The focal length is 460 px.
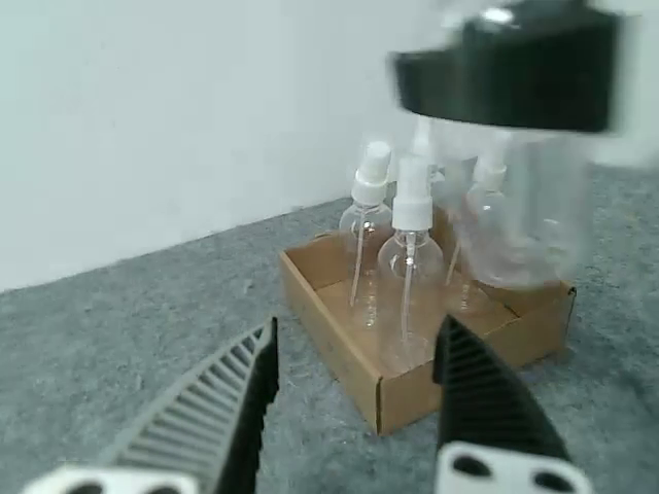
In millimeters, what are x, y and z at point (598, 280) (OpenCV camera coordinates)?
(240, 27, 415)

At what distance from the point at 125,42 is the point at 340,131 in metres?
0.252

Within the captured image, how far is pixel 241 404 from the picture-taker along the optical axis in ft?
0.302

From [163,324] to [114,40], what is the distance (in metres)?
0.262

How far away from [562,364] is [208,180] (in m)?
0.396

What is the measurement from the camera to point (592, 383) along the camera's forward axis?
0.336 m

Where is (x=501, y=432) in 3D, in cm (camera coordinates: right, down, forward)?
(3.1, 3.2, 8.3)

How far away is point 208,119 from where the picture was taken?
0.494 m

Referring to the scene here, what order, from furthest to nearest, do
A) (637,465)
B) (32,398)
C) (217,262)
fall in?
1. (217,262)
2. (32,398)
3. (637,465)

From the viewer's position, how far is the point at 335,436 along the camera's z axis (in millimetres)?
316

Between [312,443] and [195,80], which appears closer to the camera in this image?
[312,443]

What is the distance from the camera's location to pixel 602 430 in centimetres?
30.5

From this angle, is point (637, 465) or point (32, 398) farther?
point (32, 398)

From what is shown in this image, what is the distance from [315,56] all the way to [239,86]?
9.1 centimetres

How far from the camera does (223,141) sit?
0.514m

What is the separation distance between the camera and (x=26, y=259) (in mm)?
490

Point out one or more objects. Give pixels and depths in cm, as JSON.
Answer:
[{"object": "brown cardboard box", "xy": [412, 391], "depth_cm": 30.1}]

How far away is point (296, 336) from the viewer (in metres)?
0.386
